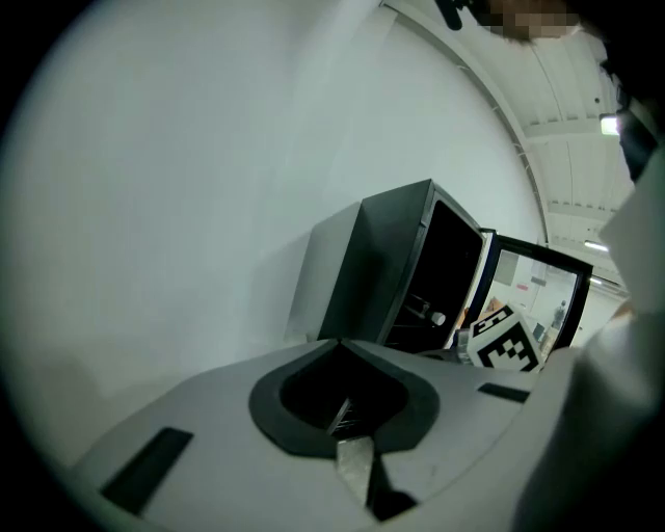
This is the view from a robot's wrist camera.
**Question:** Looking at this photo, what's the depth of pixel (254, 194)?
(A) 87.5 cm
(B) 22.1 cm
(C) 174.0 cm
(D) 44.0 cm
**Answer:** D

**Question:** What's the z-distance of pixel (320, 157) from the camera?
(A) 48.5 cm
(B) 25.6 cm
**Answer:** A

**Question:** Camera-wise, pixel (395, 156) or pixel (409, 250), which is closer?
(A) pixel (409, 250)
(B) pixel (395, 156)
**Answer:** A

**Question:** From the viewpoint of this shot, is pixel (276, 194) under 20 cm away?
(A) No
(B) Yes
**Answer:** A

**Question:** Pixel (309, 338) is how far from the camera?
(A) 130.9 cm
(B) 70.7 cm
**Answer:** B

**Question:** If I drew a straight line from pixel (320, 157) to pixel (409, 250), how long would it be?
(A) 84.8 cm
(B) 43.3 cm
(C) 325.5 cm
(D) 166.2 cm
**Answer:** B

